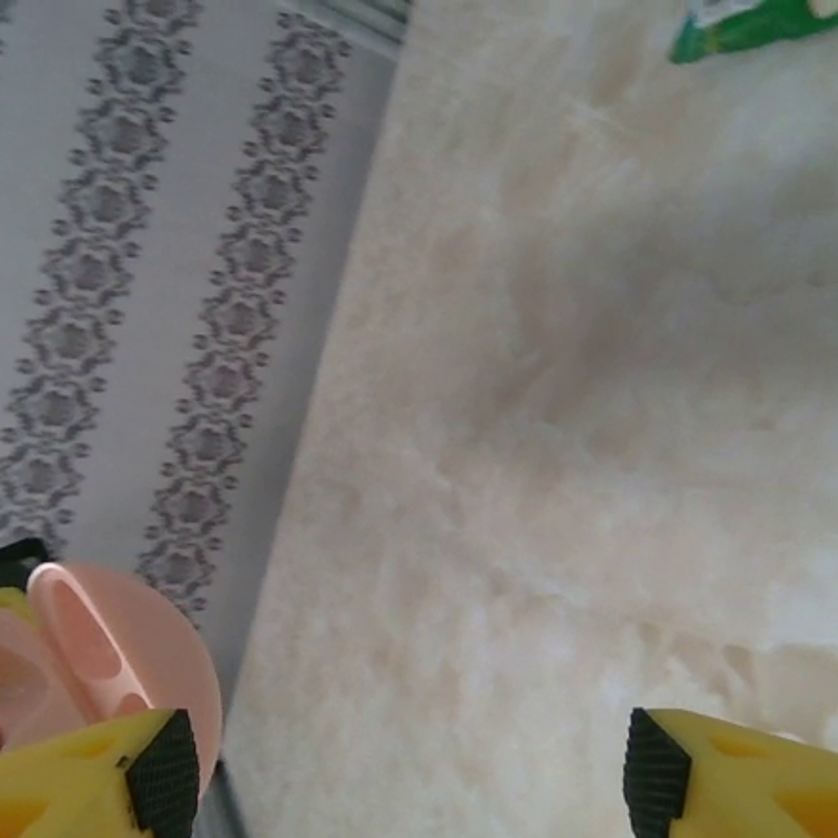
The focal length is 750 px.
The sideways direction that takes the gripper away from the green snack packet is left.
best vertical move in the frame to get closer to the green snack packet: up
